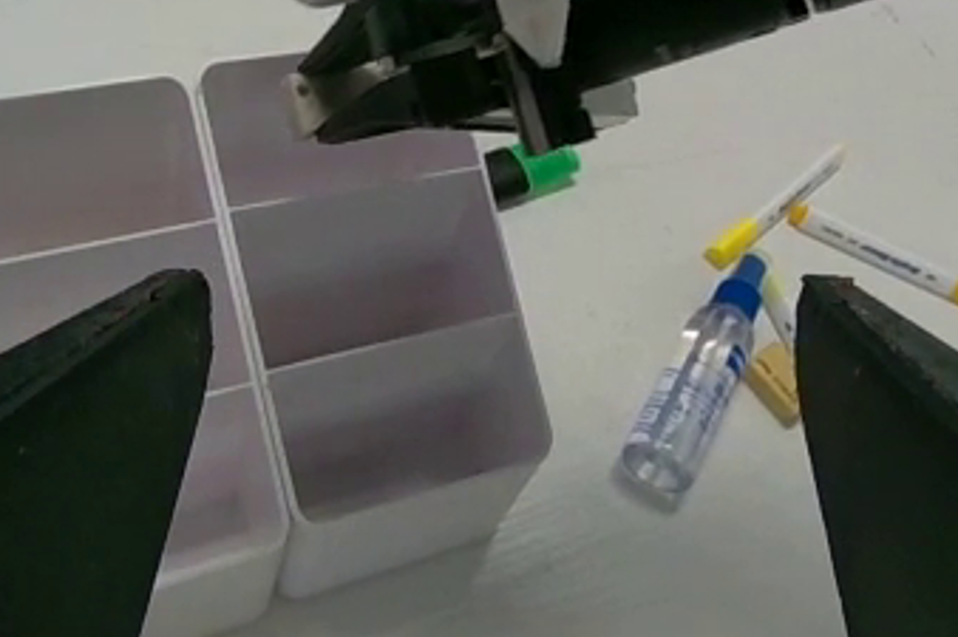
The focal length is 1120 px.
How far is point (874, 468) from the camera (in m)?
0.112
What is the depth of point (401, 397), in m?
0.416
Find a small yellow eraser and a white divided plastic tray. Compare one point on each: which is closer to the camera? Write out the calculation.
Small yellow eraser: pixel (769, 375), depth ≈ 50.9 cm
White divided plastic tray: pixel (378, 428), depth ≈ 43.0 cm
Compare the depths: 43.0 < 50.9
Closer to the camera: white divided plastic tray
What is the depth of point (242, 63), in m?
0.383
